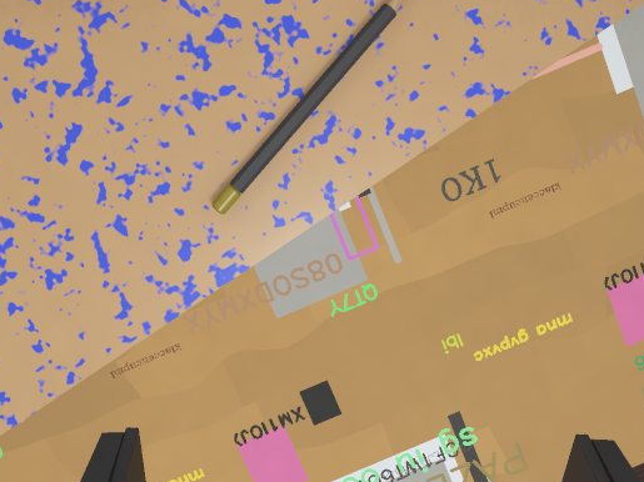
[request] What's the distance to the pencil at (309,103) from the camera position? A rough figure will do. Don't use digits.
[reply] thirty-three centimetres
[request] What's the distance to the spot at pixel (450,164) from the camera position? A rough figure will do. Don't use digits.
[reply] thirty-five centimetres
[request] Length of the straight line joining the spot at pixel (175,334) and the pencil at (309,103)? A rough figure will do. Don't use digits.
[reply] fourteen centimetres
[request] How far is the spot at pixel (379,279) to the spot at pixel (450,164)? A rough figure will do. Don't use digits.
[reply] seven centimetres
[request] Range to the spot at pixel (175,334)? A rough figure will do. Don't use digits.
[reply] thirty-five centimetres
